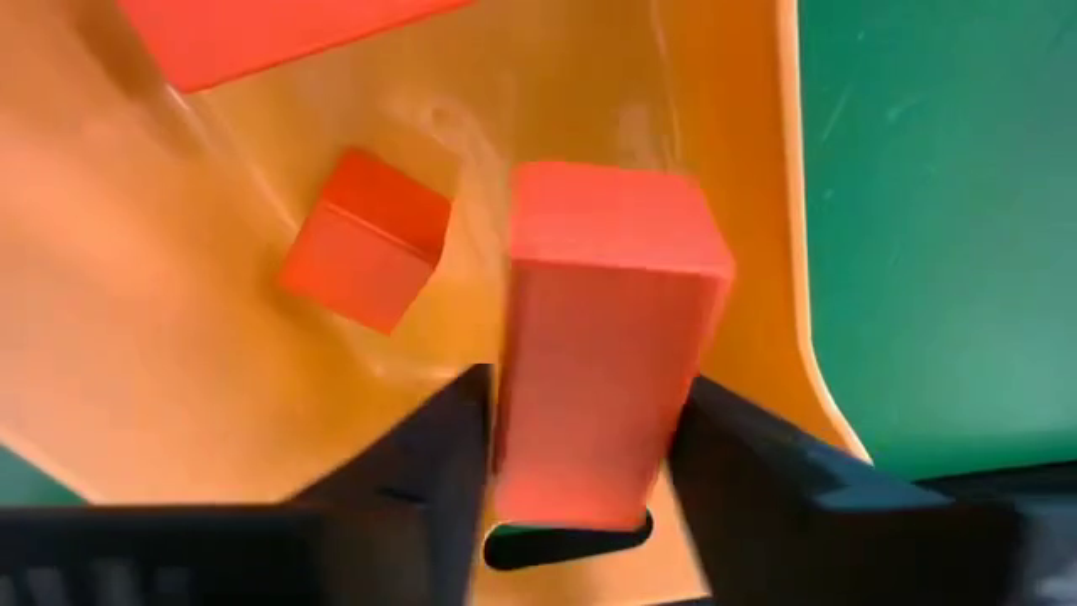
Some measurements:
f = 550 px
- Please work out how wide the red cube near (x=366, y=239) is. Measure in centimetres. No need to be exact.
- 3 centimetres
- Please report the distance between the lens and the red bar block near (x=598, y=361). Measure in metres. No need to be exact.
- 0.08 metres
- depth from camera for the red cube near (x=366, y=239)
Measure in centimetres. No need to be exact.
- 14 centimetres
